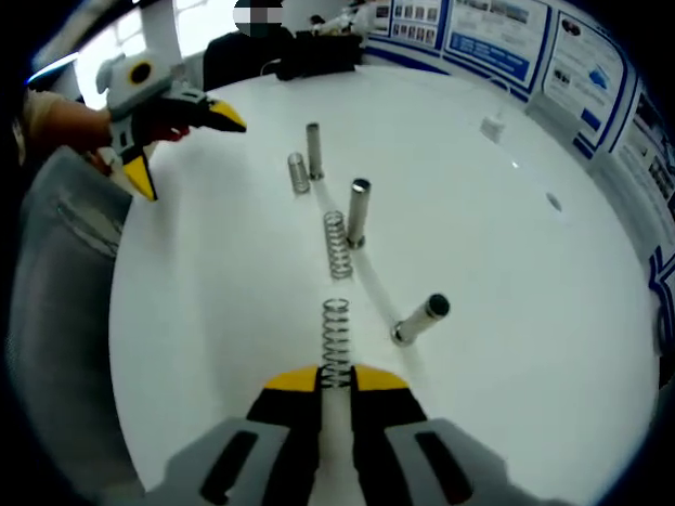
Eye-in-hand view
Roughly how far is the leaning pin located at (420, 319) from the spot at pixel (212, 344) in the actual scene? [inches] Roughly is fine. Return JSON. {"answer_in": 5}
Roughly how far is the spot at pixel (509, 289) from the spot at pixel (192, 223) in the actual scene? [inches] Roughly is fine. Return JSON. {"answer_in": 12}
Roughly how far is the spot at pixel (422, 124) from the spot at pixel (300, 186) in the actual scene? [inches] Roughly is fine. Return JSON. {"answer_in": 10}
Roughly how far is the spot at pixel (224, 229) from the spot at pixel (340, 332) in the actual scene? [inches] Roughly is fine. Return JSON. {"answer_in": 5}
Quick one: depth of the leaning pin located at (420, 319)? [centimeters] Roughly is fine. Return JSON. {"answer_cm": 10}
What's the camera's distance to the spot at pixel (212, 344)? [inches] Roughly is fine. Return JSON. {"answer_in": 5}
